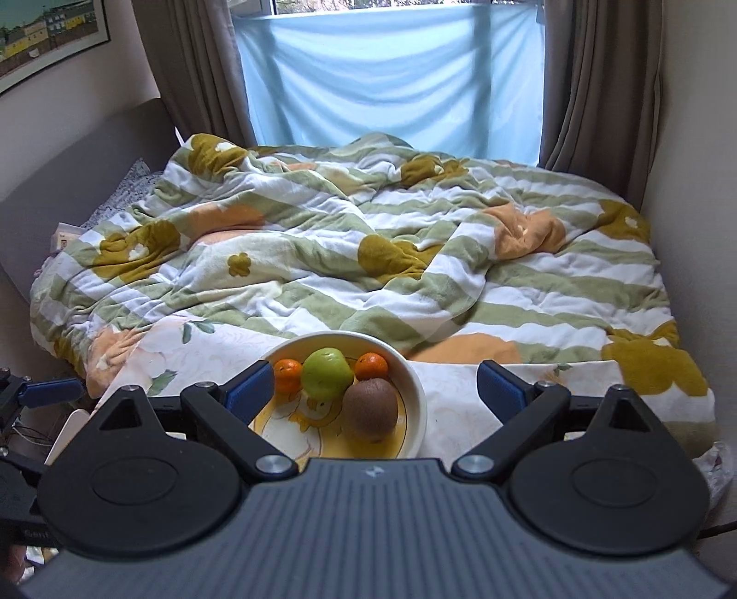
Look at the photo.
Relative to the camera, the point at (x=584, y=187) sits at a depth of 94 centimetres.
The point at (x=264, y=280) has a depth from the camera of 76 centimetres.
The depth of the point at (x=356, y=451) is 30 centimetres.
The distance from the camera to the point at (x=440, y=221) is 84 centimetres.
